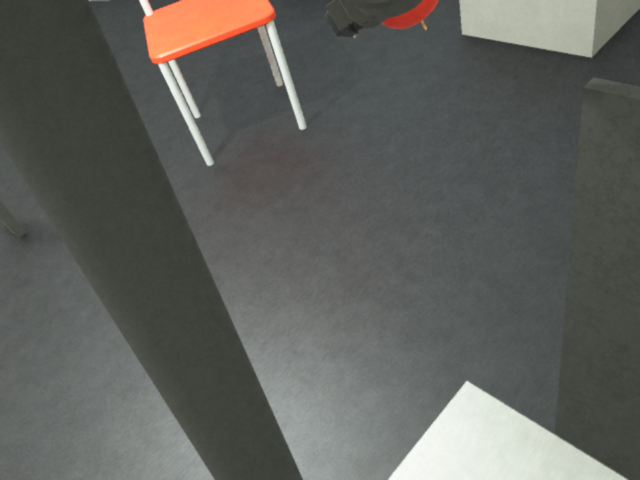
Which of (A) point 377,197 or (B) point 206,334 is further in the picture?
(A) point 377,197

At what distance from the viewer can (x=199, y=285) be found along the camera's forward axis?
235 millimetres

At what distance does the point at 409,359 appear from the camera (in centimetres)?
139.5

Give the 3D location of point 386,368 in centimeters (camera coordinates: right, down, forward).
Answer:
(16.1, 31.1, 139.4)

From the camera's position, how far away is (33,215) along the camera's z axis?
7.376ft

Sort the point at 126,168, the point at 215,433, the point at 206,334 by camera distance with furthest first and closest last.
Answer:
1. the point at 215,433
2. the point at 206,334
3. the point at 126,168

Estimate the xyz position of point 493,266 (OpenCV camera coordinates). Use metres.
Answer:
(0.460, 0.070, 1.528)

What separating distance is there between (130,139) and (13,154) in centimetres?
3.6

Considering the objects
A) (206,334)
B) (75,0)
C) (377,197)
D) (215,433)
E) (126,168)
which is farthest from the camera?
(377,197)

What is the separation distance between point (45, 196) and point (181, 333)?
3.02 inches

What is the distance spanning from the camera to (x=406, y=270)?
62.66 inches

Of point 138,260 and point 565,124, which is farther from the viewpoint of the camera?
point 565,124

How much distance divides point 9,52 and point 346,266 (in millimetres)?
1511

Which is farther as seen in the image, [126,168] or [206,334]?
[206,334]

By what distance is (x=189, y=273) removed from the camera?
0.749ft

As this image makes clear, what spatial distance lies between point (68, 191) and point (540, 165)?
5.726 feet

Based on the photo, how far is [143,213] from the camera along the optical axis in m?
0.203

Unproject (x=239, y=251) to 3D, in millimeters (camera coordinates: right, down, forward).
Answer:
(-253, 36, 1813)

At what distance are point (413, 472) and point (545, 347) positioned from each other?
853 millimetres

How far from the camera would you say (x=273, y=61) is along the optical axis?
239.9 cm

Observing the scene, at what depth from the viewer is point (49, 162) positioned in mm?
181

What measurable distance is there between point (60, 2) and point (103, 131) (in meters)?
0.039

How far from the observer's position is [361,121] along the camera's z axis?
2.144 m
